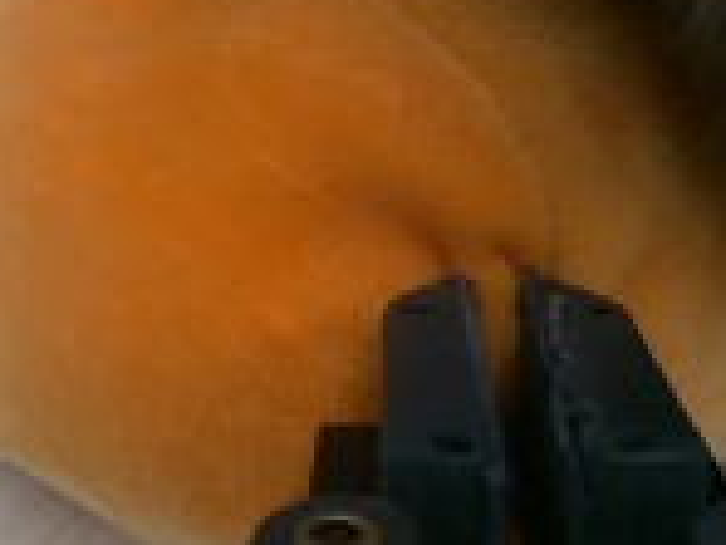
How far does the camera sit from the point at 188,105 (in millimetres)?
97

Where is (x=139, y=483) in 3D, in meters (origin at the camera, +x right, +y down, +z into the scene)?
(-0.023, 0.022, 0.111)

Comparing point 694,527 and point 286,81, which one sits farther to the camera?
point 286,81

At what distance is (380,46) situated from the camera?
0.304 ft

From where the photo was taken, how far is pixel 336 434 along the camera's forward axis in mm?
93

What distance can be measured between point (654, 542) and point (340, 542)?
0.88 inches

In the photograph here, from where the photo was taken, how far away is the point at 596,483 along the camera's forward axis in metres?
0.074

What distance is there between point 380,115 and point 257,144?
1.1 cm

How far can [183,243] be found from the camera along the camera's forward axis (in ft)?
0.323

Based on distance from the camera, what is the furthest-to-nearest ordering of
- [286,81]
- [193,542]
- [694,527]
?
[193,542], [286,81], [694,527]

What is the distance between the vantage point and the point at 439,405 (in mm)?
81

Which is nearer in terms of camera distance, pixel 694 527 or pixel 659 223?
pixel 694 527

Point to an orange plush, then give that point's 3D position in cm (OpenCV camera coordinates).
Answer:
[272,198], at (-0.8, -0.7, 9.7)

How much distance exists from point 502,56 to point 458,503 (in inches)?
1.60

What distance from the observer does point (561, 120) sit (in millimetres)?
95

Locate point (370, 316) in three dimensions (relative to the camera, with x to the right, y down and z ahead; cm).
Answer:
(0.1, 0.4, 9.7)

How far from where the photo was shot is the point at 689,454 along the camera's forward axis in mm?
73

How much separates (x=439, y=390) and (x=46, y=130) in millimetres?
46
